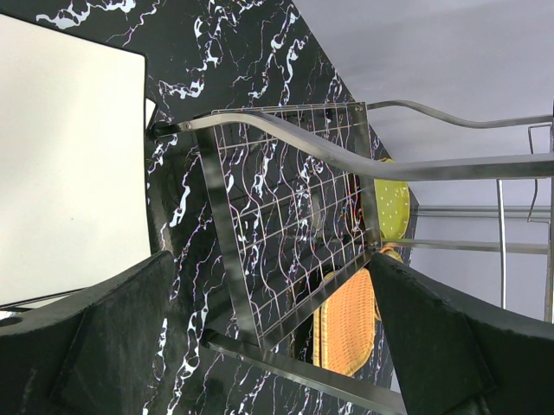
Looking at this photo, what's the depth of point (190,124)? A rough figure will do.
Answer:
About 33 cm
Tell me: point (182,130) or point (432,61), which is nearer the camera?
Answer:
Point (182,130)
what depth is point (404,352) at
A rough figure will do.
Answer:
About 10 cm
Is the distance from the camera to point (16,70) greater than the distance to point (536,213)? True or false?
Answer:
False
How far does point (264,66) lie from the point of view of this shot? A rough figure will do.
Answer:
About 50 cm
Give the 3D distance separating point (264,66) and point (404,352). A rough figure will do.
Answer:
About 48 cm
